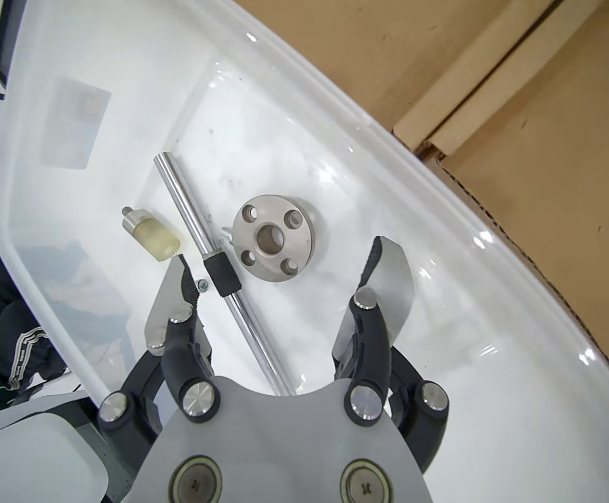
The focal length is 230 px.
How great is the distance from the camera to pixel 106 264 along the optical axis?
24.8 centimetres

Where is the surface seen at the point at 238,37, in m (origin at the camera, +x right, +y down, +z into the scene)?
(-0.033, -0.144, 0.146)

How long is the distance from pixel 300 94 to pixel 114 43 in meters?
0.178

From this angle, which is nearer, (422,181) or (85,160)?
(422,181)

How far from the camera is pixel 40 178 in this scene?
0.255 m

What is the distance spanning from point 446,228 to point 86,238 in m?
0.336

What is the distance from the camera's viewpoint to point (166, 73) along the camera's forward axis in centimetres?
17.1

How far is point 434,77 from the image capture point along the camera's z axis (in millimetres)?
112

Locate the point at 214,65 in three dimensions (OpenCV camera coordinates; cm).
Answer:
(-5.2, -13.2, 15.7)

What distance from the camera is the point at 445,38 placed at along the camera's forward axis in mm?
105

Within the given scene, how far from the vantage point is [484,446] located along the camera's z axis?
150mm

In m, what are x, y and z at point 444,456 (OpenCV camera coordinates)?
(0.122, 0.157, 0.163)

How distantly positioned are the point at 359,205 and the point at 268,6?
13.9cm

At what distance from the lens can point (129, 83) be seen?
0.607 feet

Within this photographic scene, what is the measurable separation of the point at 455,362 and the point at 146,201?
0.900ft

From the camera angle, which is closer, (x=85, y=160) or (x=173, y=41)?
(x=173, y=41)

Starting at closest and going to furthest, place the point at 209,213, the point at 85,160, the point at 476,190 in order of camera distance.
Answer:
1. the point at 476,190
2. the point at 209,213
3. the point at 85,160

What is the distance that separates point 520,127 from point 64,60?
37.4cm

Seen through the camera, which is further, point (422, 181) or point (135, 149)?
point (135, 149)

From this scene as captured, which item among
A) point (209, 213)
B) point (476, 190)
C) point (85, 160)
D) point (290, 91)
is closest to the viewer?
point (476, 190)

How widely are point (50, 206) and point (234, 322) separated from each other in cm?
26.3

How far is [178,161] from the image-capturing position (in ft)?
0.613

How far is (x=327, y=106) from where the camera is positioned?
0.138m
